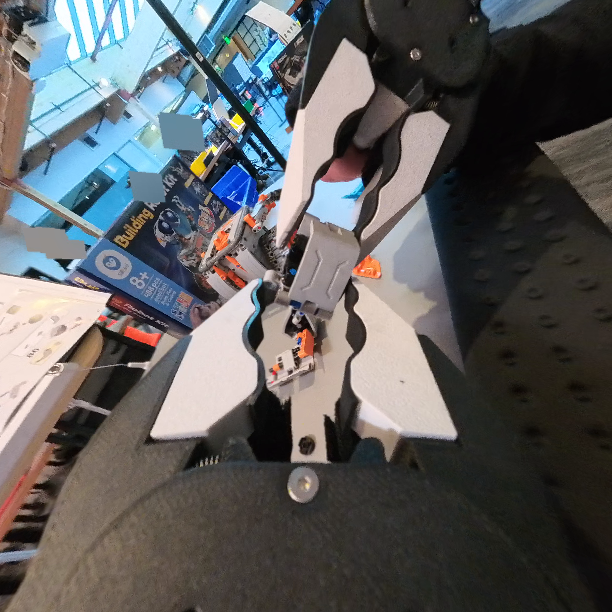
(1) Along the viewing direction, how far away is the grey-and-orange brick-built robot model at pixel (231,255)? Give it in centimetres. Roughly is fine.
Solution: Close to 34 centimeters.
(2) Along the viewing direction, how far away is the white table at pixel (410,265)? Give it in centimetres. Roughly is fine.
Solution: Close to 27 centimeters.
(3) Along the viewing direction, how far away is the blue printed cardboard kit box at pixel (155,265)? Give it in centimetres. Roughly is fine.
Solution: Close to 43 centimeters.
